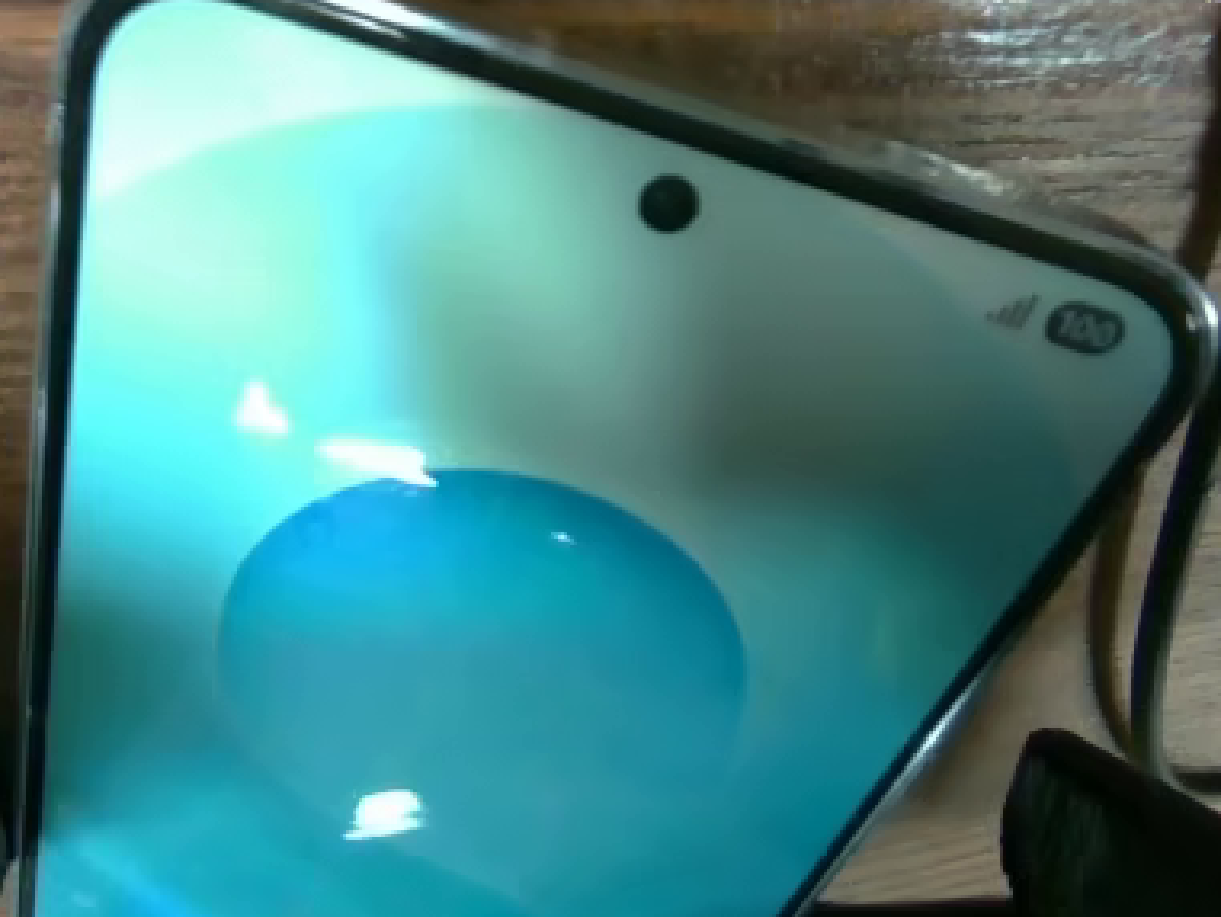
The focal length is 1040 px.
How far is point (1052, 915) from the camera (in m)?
0.088
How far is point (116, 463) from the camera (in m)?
0.078
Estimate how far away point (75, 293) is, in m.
0.072
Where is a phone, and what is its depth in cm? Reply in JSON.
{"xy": [600, 421], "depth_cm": 8.3}
